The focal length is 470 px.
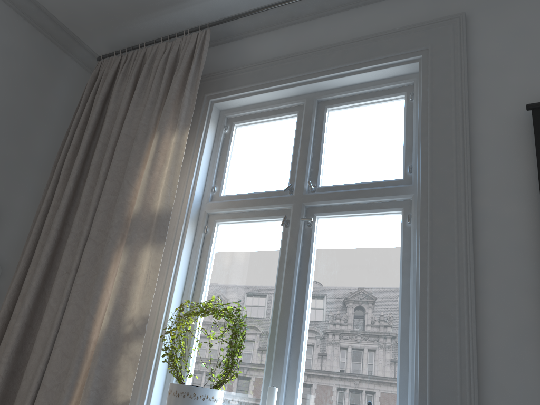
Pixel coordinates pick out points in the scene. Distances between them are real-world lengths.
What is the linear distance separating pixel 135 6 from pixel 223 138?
34.7 inches

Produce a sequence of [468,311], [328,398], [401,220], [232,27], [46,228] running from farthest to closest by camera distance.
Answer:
[232,27]
[46,228]
[401,220]
[328,398]
[468,311]

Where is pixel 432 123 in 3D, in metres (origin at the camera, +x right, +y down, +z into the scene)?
(0.63, -0.34, 1.80)

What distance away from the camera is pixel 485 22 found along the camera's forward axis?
1.90m

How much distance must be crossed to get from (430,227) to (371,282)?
33cm

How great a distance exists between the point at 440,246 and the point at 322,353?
60 centimetres

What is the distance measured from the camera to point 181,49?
7.93ft

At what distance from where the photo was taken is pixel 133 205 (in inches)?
81.5

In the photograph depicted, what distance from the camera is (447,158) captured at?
172 cm

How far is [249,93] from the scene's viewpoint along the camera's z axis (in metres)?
2.36

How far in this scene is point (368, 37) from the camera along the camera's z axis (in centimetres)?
212

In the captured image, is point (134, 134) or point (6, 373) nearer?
point (6, 373)

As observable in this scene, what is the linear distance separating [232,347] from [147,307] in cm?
37

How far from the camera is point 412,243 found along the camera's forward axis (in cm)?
175

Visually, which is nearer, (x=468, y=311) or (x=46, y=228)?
(x=468, y=311)

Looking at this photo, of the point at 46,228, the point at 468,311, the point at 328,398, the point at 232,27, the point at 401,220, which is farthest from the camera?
the point at 232,27

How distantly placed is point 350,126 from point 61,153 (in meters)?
1.49

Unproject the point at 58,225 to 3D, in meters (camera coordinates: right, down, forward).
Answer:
(-0.99, 0.07, 2.19)

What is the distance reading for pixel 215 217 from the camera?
7.45ft

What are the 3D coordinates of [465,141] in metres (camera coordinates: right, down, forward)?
(0.71, -0.25, 1.71)

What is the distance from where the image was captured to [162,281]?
2106mm

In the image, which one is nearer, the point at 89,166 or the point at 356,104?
the point at 356,104

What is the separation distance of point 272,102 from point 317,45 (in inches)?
13.7
